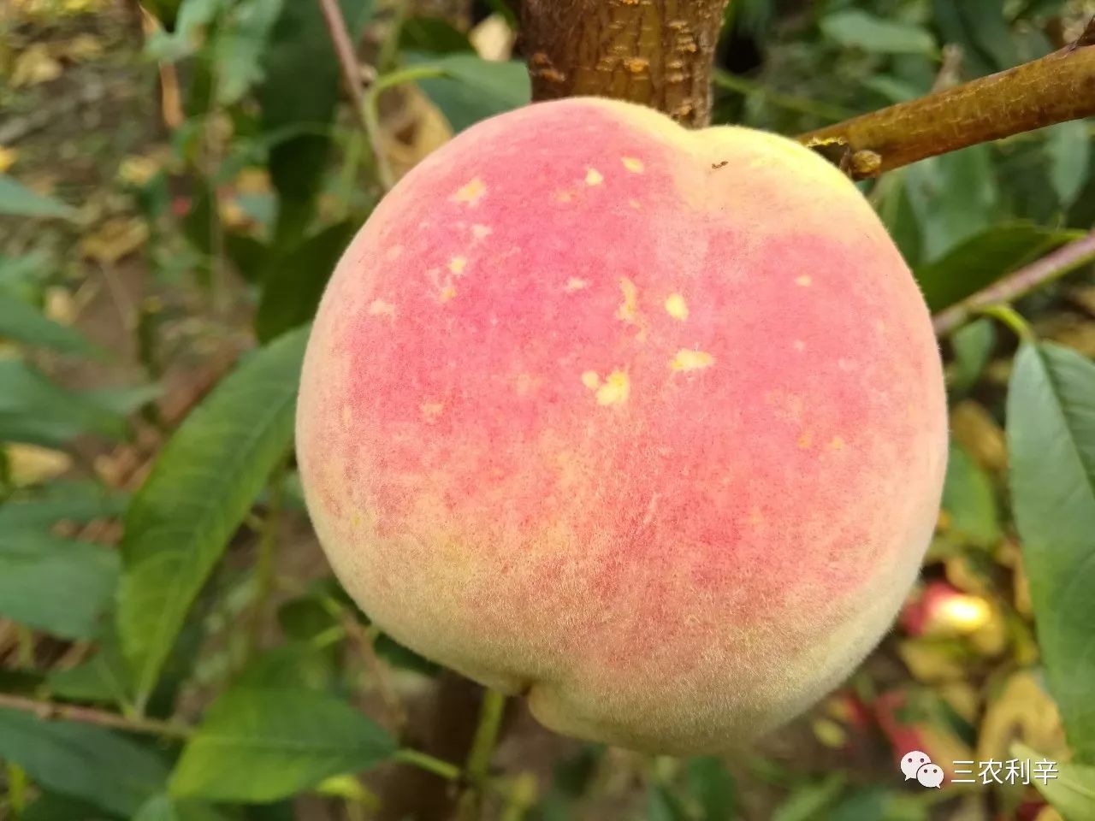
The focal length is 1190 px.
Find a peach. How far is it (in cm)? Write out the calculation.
Position in the image: (625, 422)
Endpoints: (371, 217), (884, 629)
Apparent size = sqrt((884 - 371)**2 + (629 - 217)**2) = 658 px
Real size ~ 8.4 cm
Depth = focal length * real size / apparent size = 1190 * 8.4 / 658 = 15.2 cm
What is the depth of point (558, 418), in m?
0.15
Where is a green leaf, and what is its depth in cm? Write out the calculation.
Position in the image: (203, 499)
Endpoints: (137, 693), (301, 328)
Apparent size = sqrt((301 - 137)**2 + (693 - 328)**2) = 400 px
Real size ~ 6.4 cm
Depth = focal length * real size / apparent size = 1190 * 6.4 / 400 = 19.0 cm
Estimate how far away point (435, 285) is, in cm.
15.4
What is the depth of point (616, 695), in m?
0.15
